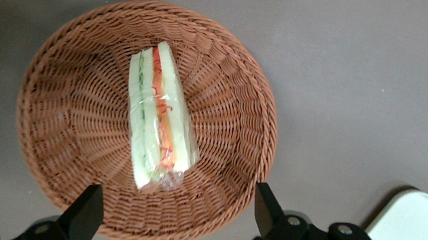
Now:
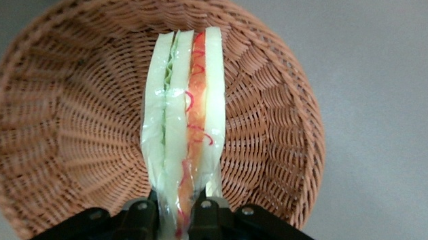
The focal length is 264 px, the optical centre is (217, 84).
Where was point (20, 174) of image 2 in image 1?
[57, 173]
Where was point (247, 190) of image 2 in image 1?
[231, 144]
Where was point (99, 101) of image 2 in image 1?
[100, 104]
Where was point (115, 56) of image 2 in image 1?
[102, 67]
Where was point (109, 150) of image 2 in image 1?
[118, 139]
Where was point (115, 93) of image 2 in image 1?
[109, 95]
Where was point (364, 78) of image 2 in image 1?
[299, 34]
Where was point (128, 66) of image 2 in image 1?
[113, 72]
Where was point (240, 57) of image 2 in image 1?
[194, 42]
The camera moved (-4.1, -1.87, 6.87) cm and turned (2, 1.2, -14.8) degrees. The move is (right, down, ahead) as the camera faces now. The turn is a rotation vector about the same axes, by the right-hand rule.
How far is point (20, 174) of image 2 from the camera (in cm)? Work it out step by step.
Same point in image 1: (57, 173)
Lens distortion: small
Corrected for the turn = (57, 173) rotated by (-2, -1.2, 14.8) degrees = (29, 139)
Parallax in y = 139 - 174 = -35 px
Pixels from centre = 139 - 84 = 55 px
Depth = (focal length * move down - pixels from centre * move ahead) / parallax = (264 * (-1.87) - 55 * 6.87) / (-35) = (-493.68 - 377.85) / (-35) = -871.53 / (-35) = 24.9 cm
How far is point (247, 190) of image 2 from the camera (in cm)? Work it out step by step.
Same point in image 1: (231, 144)
Lens distortion: small
Corrected for the turn = (231, 144) rotated by (-2, -1.2, 14.8) degrees = (209, 155)
Parallax in x = 209 - 247 = -38 px
Pixels from centre = 209 - 217 = -8 px
Depth = (focal length * move right - pixels from centre * move ahead) / parallax = (264 * (-4.1) - (-8) * 6.87) / (-38) = (-1082.4 - (-54.96)) / (-38) = -1027.44 / (-38) = 27.0 cm
